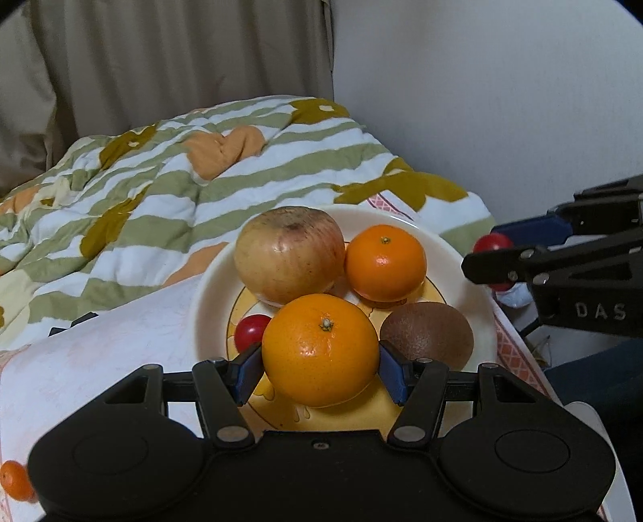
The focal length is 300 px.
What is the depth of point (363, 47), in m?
0.789
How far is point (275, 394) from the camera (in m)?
0.177
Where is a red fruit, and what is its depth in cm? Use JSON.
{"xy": [249, 331], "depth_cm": 17.4}
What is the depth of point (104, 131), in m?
0.886
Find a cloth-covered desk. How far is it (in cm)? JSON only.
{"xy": [100, 361], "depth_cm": 18.7}
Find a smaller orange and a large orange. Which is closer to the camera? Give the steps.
Smaller orange: pixel (385, 263), depth ~ 19.5 cm
Large orange: pixel (320, 349), depth ~ 12.4 cm
Comparison: 12.4 < 19.5
Answer: large orange
